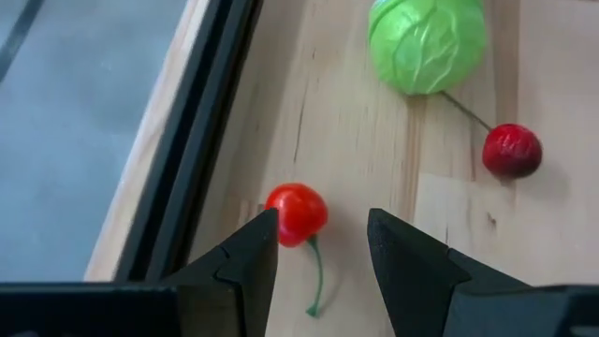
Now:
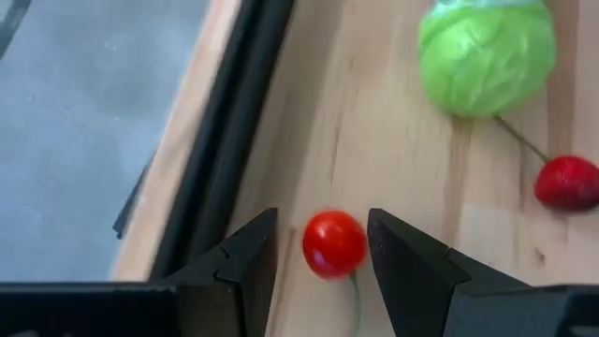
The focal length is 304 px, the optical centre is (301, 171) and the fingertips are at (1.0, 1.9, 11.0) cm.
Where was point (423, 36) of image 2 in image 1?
[369, 22]
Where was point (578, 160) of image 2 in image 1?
[517, 127]
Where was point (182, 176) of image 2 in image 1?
[153, 166]
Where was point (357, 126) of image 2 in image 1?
[319, 111]
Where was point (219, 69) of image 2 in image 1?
[189, 63]
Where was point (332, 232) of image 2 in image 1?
[292, 201]
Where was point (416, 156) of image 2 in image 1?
[375, 134]
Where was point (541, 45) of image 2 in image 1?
[469, 23]
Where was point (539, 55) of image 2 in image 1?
[468, 32]
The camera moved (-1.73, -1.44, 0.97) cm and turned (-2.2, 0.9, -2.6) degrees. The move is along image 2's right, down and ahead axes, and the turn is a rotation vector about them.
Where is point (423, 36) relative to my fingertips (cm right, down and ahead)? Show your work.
In image 1: (369, 22)
Lens distortion: small
With the camera's turn undone = (369, 22) rotated by (2.2, -0.9, 2.6) degrees = (372, 11)
Disparity in x = 372 - 423 = -51 px
Pixels from centre = 372 - 301 = 71 px
Depth = (focal length × move right - pixels from centre × move ahead) / disparity = (304 × (-1.73) - 71 × 0.97) / (-51) = (-525.92 - 68.87) / (-51) = -594.79 / (-51) = 11.7 cm
Right of the camera = (x - centre x) × depth / focal length = (423 - 301) × 11.7 / 304 = 4.7 cm
Down from the camera = (y - centre y) × depth / focal length = (36 - 171) × 11.7 / 304 = -5.2 cm
Offset = (right, down, depth) - fingertips = (4.7, -5.2, 11.7) - (1.0, 1.9, 11.0) = (3.7, -7.1, 0.7) cm
If I closed now, would that point be between the fingertips? no
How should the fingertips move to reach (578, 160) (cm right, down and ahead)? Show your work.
In image 1: (517, 127)
Lens distortion: small
With the camera's turn undone = (517, 127) rotated by (2.2, -0.9, 2.6) degrees = (513, 125)
Disparity in x = 513 - 578 = -65 px
Pixels from centre = 513 - 301 = 212 px
Depth = (focal length × move right - pixels from centre × move ahead) / disparity = (304 × (-1.73) - 212 × 0.97) / (-65) = (-525.92 - 205.64) / (-65) = -731.56 / (-65) = 11.3 cm
Right of the camera = (x - centre x) × depth / focal length = (578 - 301) × 11.3 / 304 = 10.3 cm
Down from the camera = (y - centre y) × depth / focal length = (160 - 171) × 11.3 / 304 = -0.4 cm
Offset = (right, down, depth) - fingertips = (10.3, -0.4, 11.3) - (1.0, 1.9, 11.0) = (9.3, -2.3, 0.3) cm
If I closed now, would that point be between the fingertips? no
